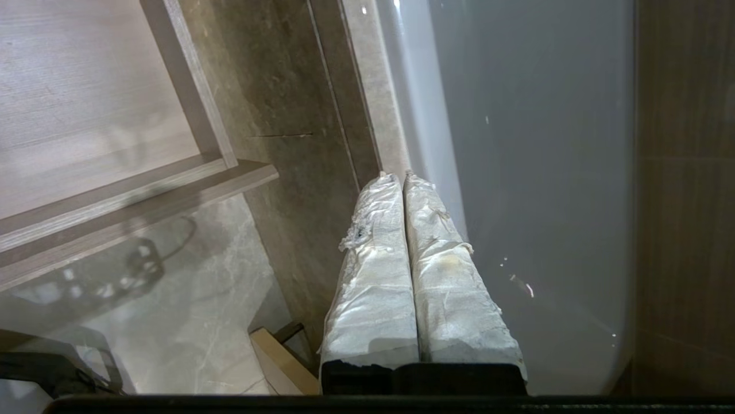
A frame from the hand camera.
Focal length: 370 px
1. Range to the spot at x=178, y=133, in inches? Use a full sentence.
The camera sees the spot at x=178, y=133 at a depth of 23.9 inches.
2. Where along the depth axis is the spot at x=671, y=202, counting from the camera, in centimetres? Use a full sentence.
The depth of the spot at x=671, y=202 is 98.9 centimetres.
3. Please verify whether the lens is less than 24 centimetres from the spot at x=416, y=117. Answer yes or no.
no
